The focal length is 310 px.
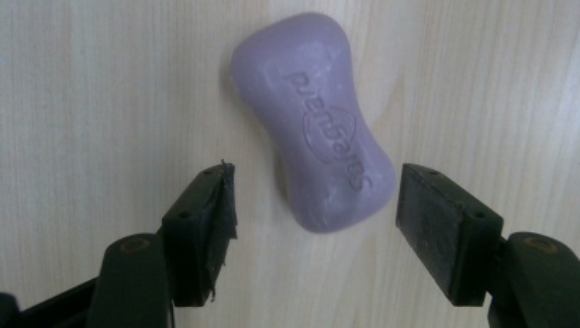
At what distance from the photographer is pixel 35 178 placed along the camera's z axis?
0.137 metres

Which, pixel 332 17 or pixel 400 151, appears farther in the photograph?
pixel 400 151

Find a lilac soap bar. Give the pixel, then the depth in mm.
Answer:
(314,128), 128 mm

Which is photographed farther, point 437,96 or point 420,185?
point 437,96

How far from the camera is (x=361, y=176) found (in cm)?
13.5

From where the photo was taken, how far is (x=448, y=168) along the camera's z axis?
0.598 ft

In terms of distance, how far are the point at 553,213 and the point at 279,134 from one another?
0.679ft

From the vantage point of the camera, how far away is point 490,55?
17.1 centimetres

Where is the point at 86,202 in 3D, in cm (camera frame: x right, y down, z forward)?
(-9.6, 1.8, 14.3)

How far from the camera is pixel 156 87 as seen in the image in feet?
0.456

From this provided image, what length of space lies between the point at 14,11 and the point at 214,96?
83 millimetres

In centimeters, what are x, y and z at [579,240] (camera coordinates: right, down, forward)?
(20.9, 5.5, 22.0)

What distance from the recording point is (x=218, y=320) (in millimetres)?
173

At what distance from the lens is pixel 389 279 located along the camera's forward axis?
192 millimetres

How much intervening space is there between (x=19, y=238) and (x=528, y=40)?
0.285 meters

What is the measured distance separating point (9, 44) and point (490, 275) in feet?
0.608

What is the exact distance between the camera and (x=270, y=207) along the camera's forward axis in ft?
0.538

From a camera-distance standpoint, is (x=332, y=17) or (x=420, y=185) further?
(x=332, y=17)
